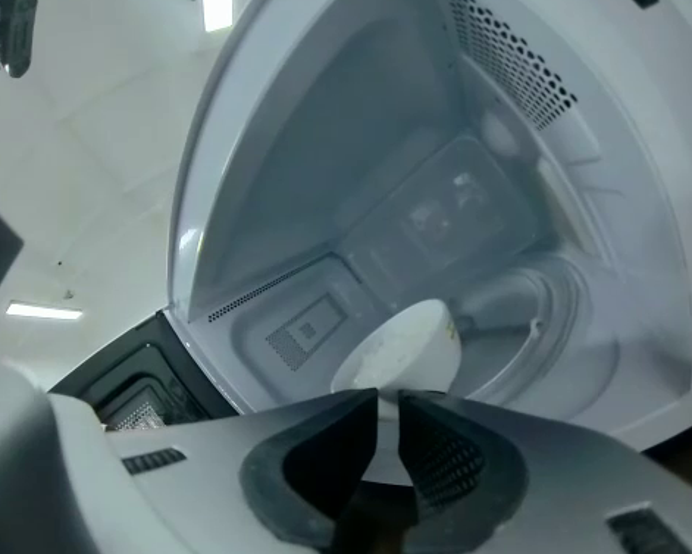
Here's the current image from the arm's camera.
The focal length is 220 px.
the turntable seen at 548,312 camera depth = 11.2cm.
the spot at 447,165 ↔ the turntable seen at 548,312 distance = 22.5cm.
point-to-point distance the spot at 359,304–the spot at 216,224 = 29.1cm.
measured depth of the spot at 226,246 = 13.6cm.
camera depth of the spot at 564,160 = 5.7cm.
